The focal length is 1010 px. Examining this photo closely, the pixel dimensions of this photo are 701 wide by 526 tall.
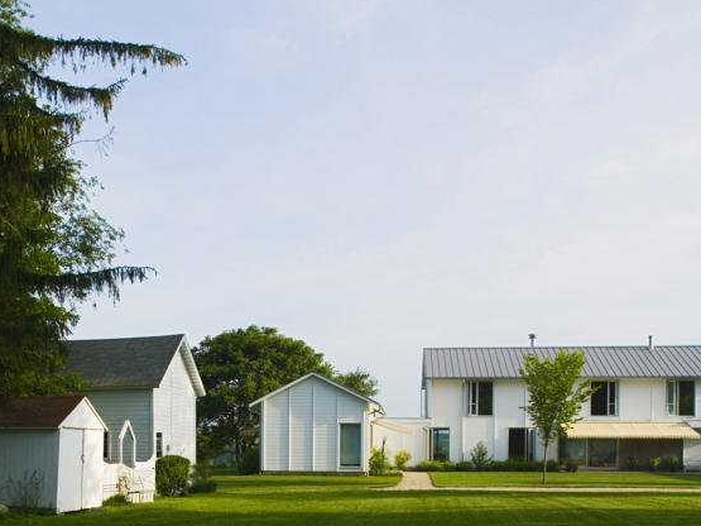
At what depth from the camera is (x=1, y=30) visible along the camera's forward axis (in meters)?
17.6

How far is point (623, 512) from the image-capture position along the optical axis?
20950 millimetres

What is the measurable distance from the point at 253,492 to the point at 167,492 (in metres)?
2.82

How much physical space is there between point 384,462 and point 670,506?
22.4 m

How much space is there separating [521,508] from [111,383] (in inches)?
572

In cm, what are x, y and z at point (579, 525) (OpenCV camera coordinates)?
(402, 461, 1813)

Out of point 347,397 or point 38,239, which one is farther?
point 347,397

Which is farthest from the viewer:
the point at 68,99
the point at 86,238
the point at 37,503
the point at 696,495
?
the point at 86,238

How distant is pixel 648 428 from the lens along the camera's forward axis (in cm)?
4905

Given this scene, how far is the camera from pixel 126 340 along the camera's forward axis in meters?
34.1

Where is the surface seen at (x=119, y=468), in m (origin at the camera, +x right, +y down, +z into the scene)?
(-5.68, 5.04, 25.00)

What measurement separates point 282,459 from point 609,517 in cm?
2595

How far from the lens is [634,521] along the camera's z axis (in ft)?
61.8

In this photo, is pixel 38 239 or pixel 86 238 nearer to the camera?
pixel 38 239

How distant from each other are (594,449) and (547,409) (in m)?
14.4

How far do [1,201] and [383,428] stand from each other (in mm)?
33324

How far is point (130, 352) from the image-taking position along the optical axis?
3322 cm

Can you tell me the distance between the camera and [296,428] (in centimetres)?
4416

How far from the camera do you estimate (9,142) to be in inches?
645

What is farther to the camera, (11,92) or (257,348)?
(257,348)

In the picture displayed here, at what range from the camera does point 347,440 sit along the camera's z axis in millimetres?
43915

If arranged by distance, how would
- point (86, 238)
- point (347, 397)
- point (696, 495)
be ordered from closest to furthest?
1. point (696, 495)
2. point (86, 238)
3. point (347, 397)

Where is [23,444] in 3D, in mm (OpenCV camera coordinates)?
(-6984, 3866, 21651)
